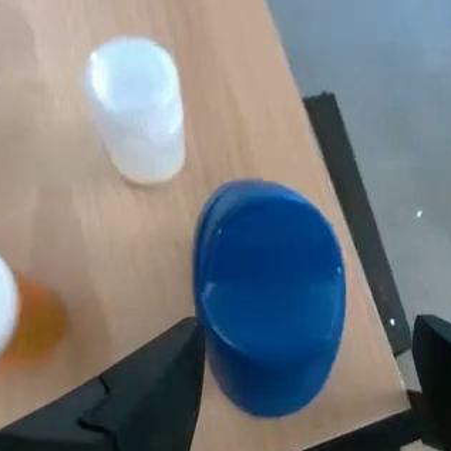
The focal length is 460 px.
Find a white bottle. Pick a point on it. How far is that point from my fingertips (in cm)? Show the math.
Where the fingertips would meet: pixel (317, 333), depth ≈ 10.9 cm
White bottle: pixel (131, 84), depth ≈ 15.2 cm
Ahead = object depth − fingertip depth = 15.2 − 10.9 = 4.3 cm
Right of the fingertips ≈ -5.8 cm
Down from the fingertips ≈ -7.5 cm
Total distance = √(ahead² + right² + down²) = √(4.3² + (-5.8)² + (-7.5)²) = 10.4 cm
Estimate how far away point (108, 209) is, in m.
0.20
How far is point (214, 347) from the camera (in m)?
0.12
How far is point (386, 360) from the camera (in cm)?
20.7
